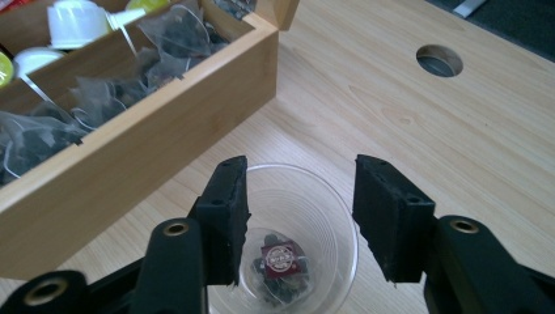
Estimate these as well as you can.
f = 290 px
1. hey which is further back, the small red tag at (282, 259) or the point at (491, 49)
the point at (491, 49)
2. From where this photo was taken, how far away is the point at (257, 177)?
~23.1 centimetres
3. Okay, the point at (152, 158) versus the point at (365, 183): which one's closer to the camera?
the point at (365, 183)
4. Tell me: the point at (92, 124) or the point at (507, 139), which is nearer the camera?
the point at (92, 124)
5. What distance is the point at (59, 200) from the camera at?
~15.8 centimetres
